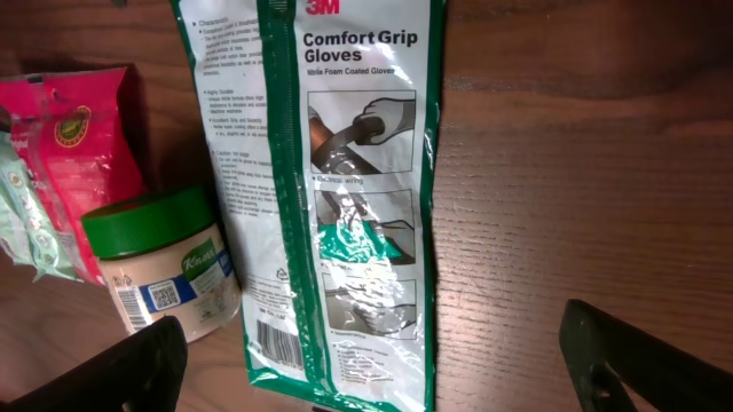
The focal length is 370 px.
which direction does the jar have to move sideways to be centered in the pic? -> right
Hey, in this wrist-cam shot, is the jar down or up from the red snack pouch? -> down
Does the red snack pouch lie to the left of the gripper? Yes or no? -> Yes.
